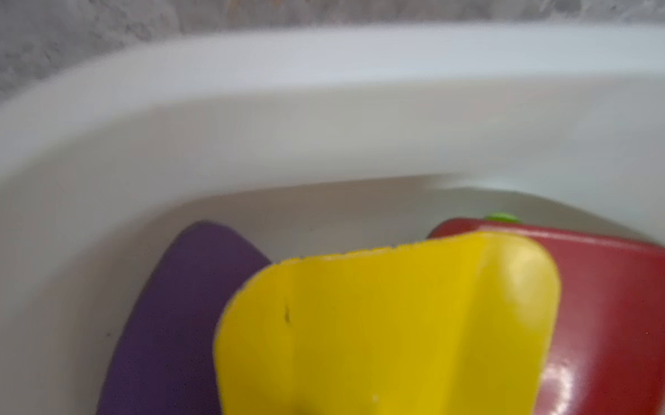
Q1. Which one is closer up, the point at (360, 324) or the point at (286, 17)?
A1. The point at (360, 324)

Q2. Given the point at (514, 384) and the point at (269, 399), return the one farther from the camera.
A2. The point at (514, 384)

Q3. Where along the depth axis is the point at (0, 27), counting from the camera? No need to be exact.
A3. 3 inches

